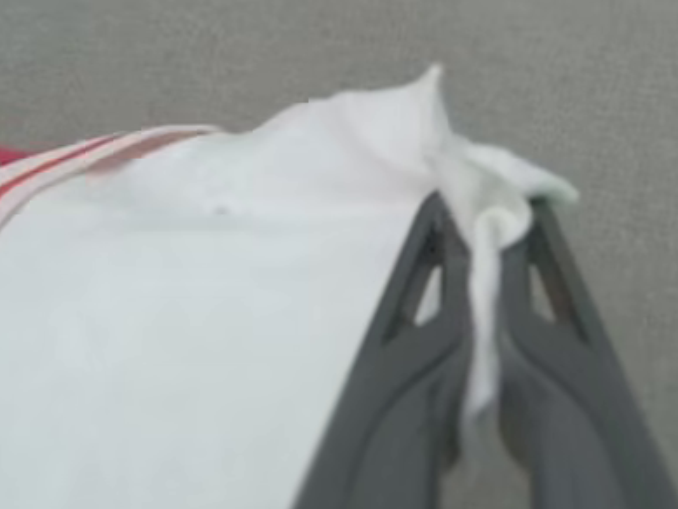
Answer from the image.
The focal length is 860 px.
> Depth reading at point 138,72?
0.413 metres
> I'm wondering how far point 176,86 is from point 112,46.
0.046 metres
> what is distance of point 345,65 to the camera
0.403 metres
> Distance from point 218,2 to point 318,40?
0.061 metres
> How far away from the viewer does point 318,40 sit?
0.416 metres
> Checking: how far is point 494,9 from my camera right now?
0.421 metres
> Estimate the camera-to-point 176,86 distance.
0.407 metres
